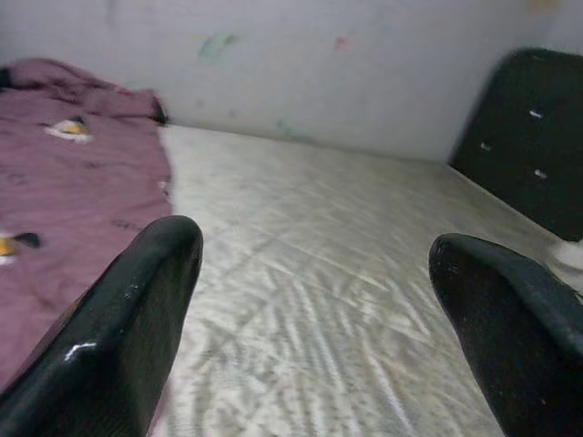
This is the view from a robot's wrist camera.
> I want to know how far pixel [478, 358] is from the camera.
0.079m
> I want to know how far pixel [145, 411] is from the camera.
0.072m
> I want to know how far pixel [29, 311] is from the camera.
0.477m
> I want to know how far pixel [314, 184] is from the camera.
1.144m
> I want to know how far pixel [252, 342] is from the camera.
0.561m
